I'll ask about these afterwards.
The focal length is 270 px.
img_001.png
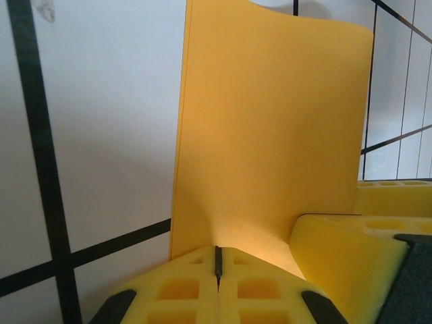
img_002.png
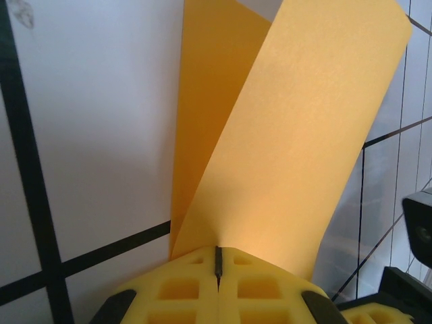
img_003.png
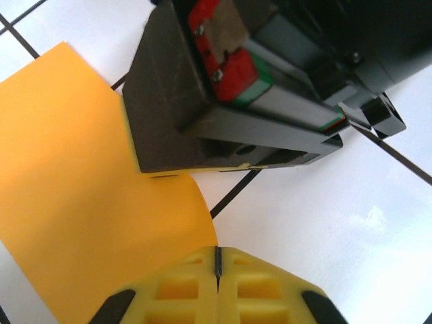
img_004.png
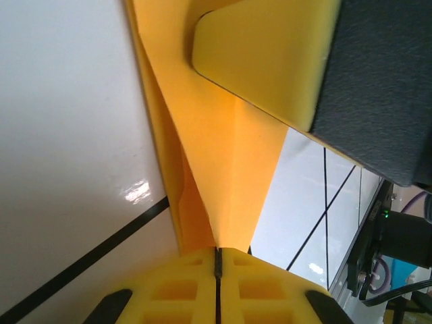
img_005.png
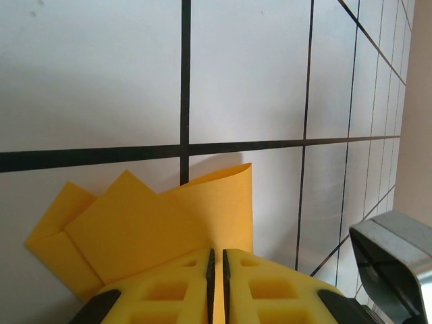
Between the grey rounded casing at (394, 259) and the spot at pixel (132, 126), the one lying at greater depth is the grey rounded casing at (394, 259).
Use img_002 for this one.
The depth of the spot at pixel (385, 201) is 24.7 cm.
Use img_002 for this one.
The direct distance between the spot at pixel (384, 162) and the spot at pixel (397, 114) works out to 5.1 cm.
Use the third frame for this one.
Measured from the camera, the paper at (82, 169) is 15.3 cm away.
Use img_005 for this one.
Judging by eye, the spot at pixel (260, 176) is 12.7 cm from the camera.
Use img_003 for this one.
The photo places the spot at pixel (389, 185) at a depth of 13.2 cm.
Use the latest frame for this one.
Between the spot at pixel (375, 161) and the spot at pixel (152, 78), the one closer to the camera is the spot at pixel (152, 78).
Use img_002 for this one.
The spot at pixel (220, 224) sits 9.1 cm from the camera.
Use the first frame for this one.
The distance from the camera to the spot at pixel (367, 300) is 7.0 cm.
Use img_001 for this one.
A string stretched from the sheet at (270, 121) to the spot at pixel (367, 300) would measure 6.5 cm.
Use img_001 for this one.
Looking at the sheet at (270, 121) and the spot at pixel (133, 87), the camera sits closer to the spot at pixel (133, 87).
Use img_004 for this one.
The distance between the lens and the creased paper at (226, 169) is 10.6 cm.
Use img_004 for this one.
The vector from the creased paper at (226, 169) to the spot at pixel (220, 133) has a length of 1.5 cm.
